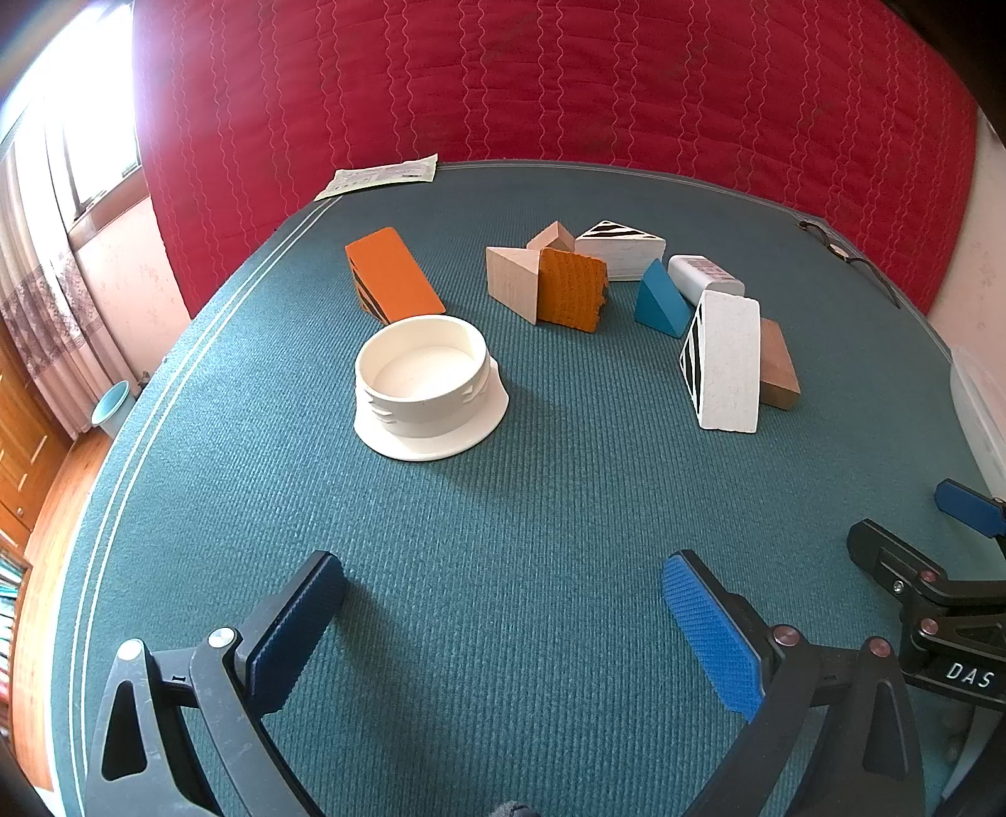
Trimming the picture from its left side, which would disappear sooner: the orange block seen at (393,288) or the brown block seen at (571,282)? the orange block
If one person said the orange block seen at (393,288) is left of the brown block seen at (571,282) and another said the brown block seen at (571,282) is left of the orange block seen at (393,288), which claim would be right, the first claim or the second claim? the first claim
